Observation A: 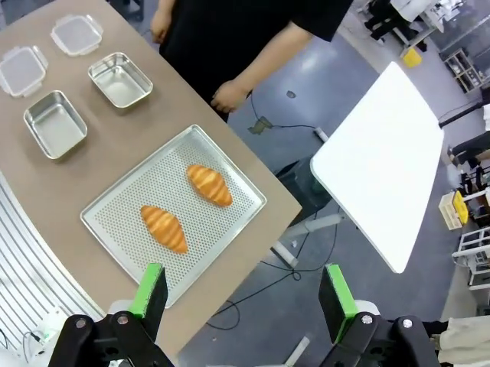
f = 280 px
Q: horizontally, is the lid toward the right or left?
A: Left
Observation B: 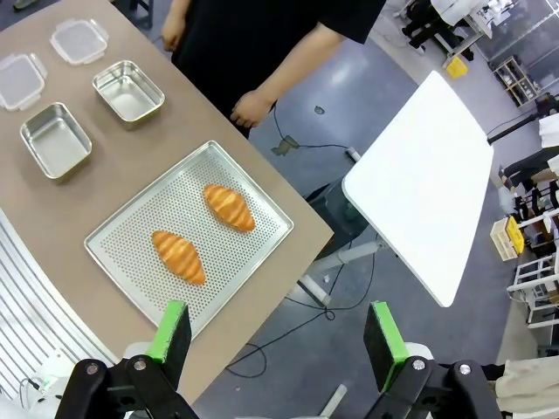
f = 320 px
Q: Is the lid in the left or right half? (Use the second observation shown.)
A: Left
